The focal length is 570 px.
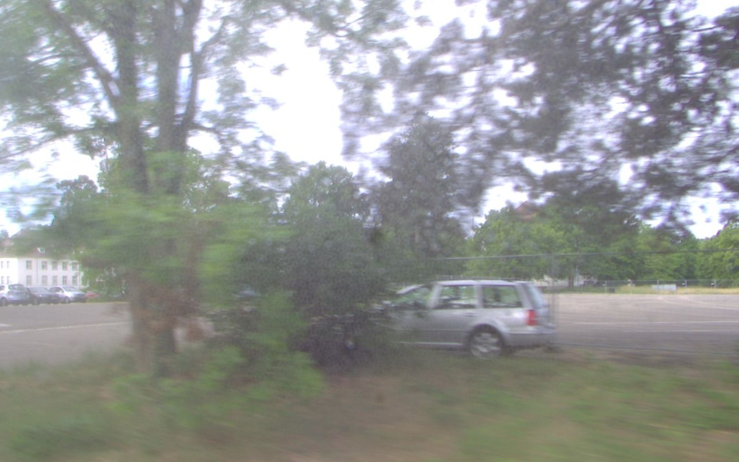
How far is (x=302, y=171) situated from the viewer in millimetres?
10925

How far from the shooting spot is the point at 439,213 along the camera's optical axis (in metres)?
7.77

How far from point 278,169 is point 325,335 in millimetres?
3097

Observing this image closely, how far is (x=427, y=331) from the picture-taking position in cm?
874

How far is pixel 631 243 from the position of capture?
11.0 m

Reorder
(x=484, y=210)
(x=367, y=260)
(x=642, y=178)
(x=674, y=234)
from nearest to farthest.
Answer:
1. (x=367, y=260)
2. (x=484, y=210)
3. (x=674, y=234)
4. (x=642, y=178)

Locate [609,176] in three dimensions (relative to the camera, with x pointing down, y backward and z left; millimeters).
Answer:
(-927, -10884, -4334)

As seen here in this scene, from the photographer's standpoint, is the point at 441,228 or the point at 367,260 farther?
the point at 441,228

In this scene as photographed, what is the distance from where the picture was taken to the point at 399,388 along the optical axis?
23.2 ft

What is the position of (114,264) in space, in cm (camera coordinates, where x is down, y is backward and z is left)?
(24, -423, 194)

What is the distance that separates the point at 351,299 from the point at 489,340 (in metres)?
3.93

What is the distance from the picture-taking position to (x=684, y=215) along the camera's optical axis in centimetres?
1193

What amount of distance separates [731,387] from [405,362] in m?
3.91

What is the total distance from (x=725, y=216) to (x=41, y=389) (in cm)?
1196

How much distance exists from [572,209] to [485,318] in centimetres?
513

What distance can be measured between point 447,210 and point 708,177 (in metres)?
5.98

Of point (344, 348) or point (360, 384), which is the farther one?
point (344, 348)

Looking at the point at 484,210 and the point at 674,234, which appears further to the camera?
the point at 674,234

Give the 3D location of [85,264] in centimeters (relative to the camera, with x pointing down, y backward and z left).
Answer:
(24, -416, 213)

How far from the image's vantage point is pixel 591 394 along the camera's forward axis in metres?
6.42

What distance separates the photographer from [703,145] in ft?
35.4

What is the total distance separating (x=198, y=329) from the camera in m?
4.40

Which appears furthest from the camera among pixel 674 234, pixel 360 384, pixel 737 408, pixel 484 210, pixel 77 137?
pixel 674 234
